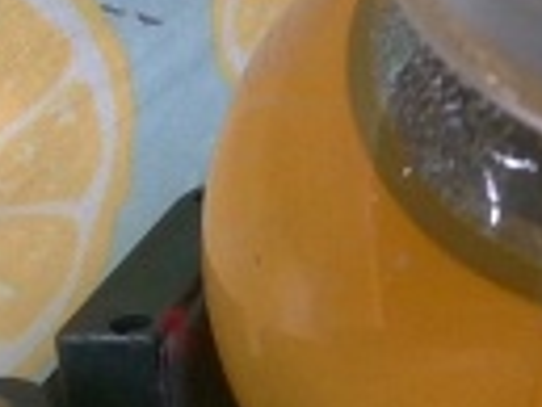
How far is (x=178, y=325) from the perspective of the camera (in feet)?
0.256

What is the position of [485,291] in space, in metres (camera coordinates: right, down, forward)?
(0.014, 0.006, 0.060)

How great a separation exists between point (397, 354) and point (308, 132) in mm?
18

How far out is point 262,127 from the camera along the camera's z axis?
2.89 inches

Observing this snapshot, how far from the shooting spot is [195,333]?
0.262 feet

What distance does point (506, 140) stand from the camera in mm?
58

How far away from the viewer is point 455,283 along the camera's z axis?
6.1cm

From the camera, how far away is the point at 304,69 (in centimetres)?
7.1

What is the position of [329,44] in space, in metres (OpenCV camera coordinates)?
(0.005, -0.012, 0.069)

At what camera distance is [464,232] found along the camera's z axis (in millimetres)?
61

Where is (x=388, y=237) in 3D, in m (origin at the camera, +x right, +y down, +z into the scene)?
(0.008, 0.002, 0.064)

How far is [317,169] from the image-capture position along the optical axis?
2.67 inches

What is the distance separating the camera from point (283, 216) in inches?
2.76
